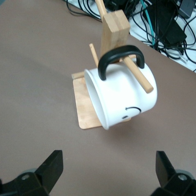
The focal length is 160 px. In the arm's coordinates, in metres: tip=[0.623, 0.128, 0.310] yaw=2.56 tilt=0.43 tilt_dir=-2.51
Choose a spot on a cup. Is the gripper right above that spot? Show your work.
Cup: at (122, 96)
Going straight down, the gripper lands at: (99, 154)
Gap right in the picture ≈ 0.019 m
Gap up in the picture ≈ 0.076 m
Picture right, in the arm's axes = (cos(yaw), sin(yaw)) = (cos(2.56), sin(2.56)) = (-0.836, 0.549)
Picture up, in the arm's axes = (-sin(yaw), cos(yaw)) = (-0.549, -0.836)
Move = gap right × picture right + gap up × picture up = 0.019 × (-0.836, 0.549) + 0.076 × (-0.549, -0.836) = (-0.058, -0.053) m
Goal = tip + move = (0.623, 0.128) + (-0.058, -0.053) = (0.565, 0.075) m
Distance to move = √((-0.058)² + (-0.053)²) = 0.079 m
Lined up (within 0.02 m)? 0.079 ≥ 0.02, so no
